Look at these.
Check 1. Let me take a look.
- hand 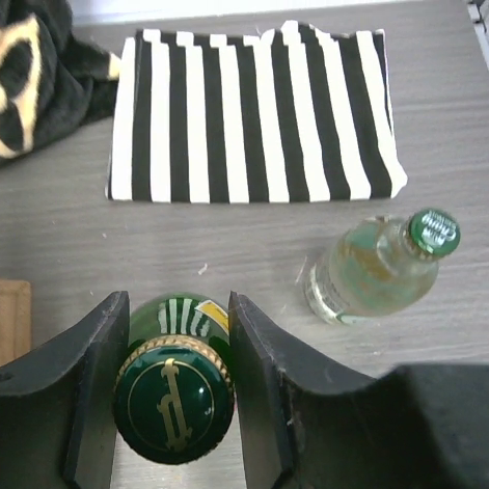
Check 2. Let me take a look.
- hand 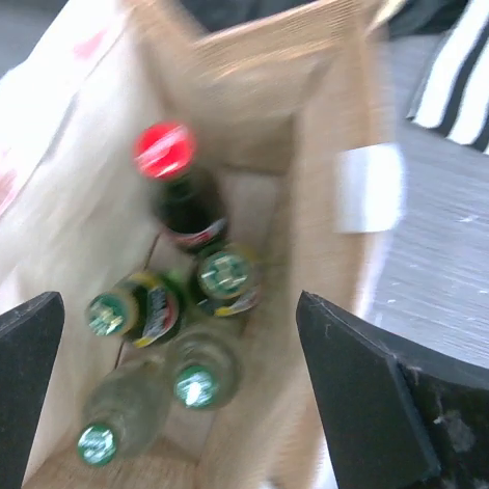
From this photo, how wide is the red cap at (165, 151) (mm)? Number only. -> 28
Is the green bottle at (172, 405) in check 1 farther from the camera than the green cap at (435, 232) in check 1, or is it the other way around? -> green cap
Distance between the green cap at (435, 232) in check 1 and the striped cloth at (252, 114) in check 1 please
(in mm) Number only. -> 256
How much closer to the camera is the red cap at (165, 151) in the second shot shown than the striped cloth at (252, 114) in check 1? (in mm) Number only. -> 236
